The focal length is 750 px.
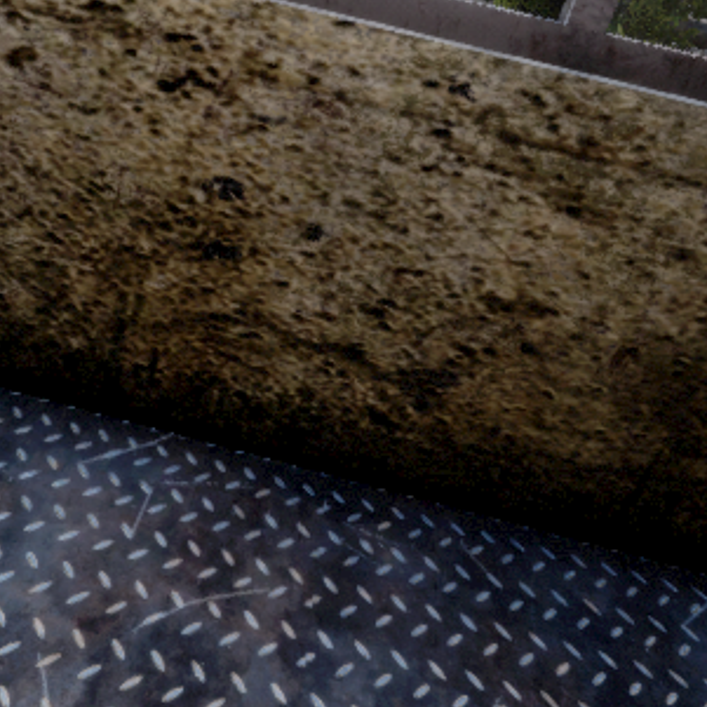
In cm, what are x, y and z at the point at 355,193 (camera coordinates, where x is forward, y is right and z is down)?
(137, 0, -29)

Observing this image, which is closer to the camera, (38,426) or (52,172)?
(52,172)

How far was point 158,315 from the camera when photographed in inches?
59.5

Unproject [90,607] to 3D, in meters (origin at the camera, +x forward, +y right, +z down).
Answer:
(1.21, -0.44, 0.42)

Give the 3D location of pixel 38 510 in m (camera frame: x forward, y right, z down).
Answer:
(1.35, -0.59, 0.29)

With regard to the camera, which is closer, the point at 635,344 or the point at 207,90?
the point at 207,90

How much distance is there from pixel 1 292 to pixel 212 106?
611mm

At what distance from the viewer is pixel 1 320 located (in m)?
1.53

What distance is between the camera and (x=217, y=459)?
5.32 feet

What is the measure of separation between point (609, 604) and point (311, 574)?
2.02 ft

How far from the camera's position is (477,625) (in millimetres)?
1436

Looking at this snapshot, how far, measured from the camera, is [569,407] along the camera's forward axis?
1.58 meters

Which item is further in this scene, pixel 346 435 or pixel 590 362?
pixel 346 435

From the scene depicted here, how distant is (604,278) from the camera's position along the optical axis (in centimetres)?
144

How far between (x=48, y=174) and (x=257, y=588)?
87cm

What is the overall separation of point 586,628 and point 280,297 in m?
0.86

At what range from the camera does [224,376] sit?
1.57 meters

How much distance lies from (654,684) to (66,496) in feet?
3.70

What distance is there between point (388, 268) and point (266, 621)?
2.21 ft

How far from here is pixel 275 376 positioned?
61.8 inches

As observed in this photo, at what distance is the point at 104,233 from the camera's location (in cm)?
143

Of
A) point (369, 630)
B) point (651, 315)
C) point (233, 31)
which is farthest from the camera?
point (651, 315)

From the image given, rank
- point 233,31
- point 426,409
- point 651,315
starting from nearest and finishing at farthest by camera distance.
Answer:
point 233,31, point 651,315, point 426,409
